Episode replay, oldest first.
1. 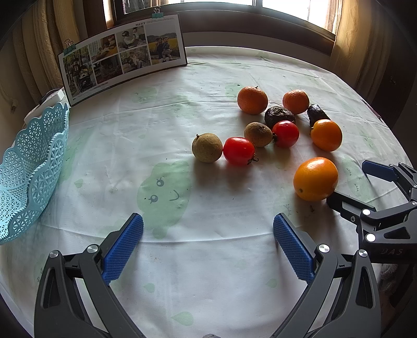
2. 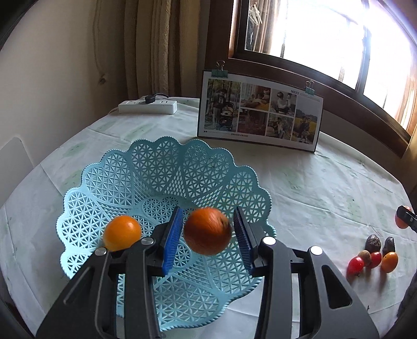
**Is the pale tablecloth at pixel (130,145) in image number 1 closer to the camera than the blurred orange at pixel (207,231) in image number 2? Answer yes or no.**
no

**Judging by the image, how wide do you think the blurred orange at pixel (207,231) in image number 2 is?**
0.033 metres

